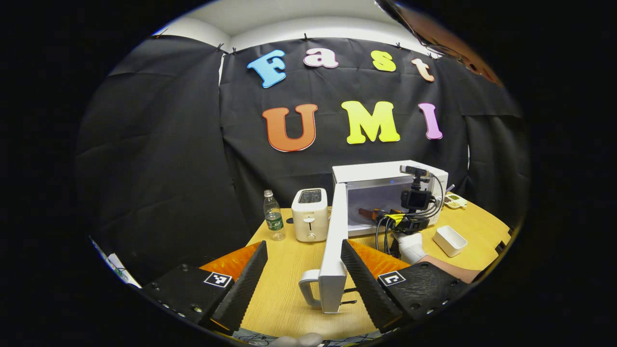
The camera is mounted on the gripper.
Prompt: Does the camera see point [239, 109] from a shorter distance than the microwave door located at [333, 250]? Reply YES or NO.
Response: NO

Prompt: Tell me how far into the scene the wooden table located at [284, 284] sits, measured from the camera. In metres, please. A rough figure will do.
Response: 0.30 m

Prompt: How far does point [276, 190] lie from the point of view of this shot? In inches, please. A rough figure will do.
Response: 33 in

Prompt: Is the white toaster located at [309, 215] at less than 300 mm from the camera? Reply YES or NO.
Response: NO

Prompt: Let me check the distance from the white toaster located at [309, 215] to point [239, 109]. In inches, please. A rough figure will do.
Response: 29 in

